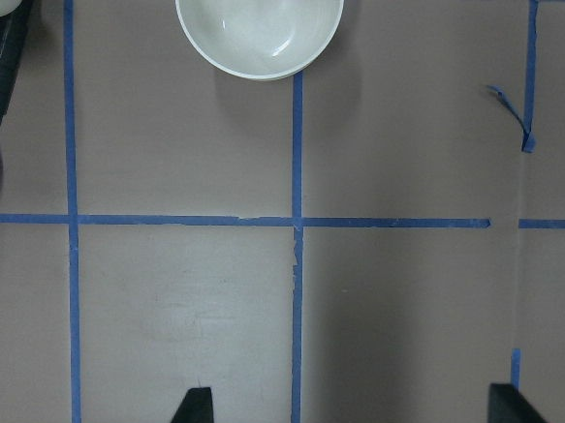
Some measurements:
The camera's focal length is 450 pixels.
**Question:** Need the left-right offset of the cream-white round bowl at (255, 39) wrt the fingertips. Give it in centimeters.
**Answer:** left 7.4

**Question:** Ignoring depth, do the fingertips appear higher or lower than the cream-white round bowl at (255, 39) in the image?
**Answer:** lower

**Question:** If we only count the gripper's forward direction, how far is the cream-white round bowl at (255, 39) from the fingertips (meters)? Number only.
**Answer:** 0.330

